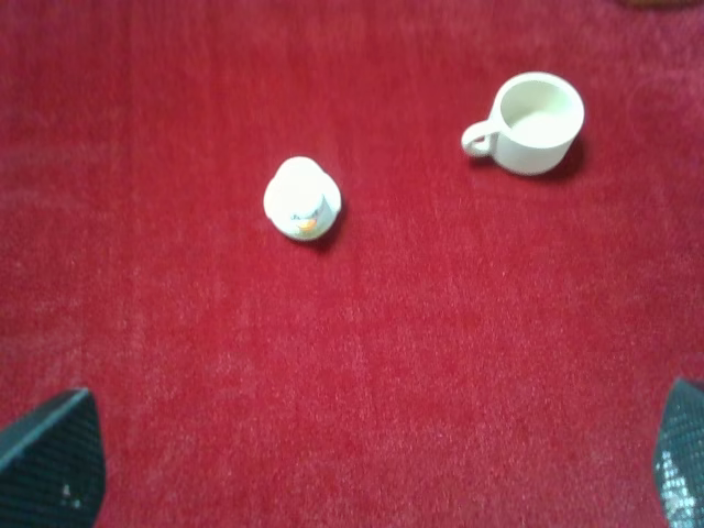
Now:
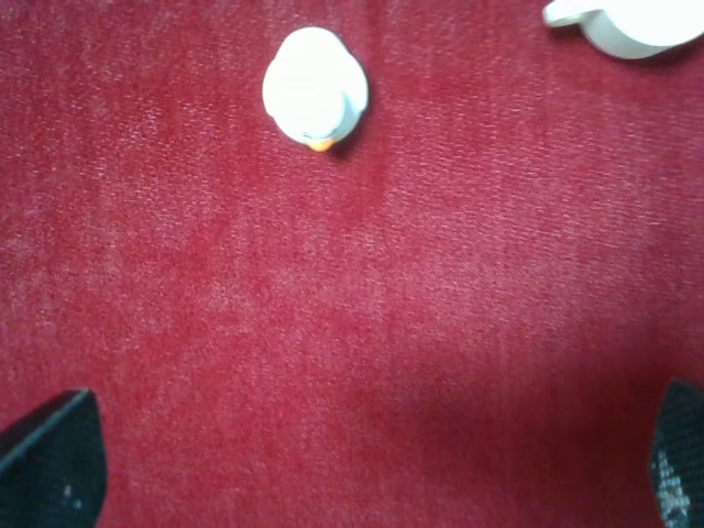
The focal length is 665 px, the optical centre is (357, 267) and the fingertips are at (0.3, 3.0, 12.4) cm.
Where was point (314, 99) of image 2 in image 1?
[301, 189]
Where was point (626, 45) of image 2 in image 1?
[523, 156]
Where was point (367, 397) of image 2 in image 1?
[356, 448]
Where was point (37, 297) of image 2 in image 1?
[70, 372]
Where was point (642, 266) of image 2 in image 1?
[578, 322]
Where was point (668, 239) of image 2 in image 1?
[593, 299]
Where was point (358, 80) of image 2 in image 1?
[333, 190]
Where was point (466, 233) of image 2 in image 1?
[428, 302]
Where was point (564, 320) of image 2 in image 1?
[522, 369]
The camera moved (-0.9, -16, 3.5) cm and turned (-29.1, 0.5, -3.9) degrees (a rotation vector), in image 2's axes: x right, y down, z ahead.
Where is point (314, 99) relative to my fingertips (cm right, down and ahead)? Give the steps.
In image 1: (301, 189)
Lens distortion: small
With the camera's turn undone = (301, 189) rotated by (29.1, -0.5, 3.9) degrees = (302, -218)
Disparity in y = -218 − 99 = -317 px
Pixels from centre = -218 − 267 = -485 px
Depth = (focal length × move down − pixels from centre × move ahead) / disparity = (665 × (-16) − (-485) × 3.5) / (-317) = (-10640 − (-1697.5)) / (-317) = -8942.5 / (-317) = 28.2 cm
Right of the camera = (x − centre x) × depth / focal length = (314 − 357) × 28.2 / 665 = -1.8 cm
Down from the camera = (y − centre y) × depth / focal length = (99 − 267) × 28.2 / 665 = -7.1 cm
Offset = (right, down, depth) − fingertips = (-1.8, -7.1, 28.2) − (0.3, 3.0, 12.4) = (-2.1, -10.1, 15.8) cm
Would the fingertips close on that exact spot? no
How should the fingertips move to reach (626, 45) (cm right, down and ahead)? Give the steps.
In image 1: (523, 156)
Lens distortion: small
With the camera's turn undone = (523, 156) rotated by (29.1, -0.5, 3.9) degrees = (581, -246)
Disparity in y = -246 − 45 = -291 px
Pixels from centre = -246 − 267 = -513 px
Depth = (focal length × move down − pixels from centre × move ahead) / disparity = (665 × (-16) − (-513) × 3.5) / (-291) = (-10640 − (-1795.5)) / (-291) = -8844.5 / (-291) = 30.4 cm
Right of the camera ≈ 12.1 cm
Down from the camera ≈ -10.1 cm
Offset = (right, down, depth) − fingertips = (12.1, -10.1, 30.4) − (0.3, 3.0, 12.4) = (11.8, -13.1, 18.0) cm
Would the fingertips close on that exact spot? no
